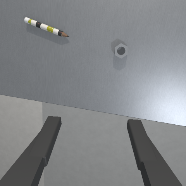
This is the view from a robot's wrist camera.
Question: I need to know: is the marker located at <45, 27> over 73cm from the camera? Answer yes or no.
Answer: no

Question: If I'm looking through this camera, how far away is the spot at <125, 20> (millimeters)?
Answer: about 285mm

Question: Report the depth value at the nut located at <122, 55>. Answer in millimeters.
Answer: about 294mm

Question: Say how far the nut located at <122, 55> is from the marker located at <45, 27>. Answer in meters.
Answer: about 0.171m

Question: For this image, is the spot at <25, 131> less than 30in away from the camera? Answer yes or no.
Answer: no

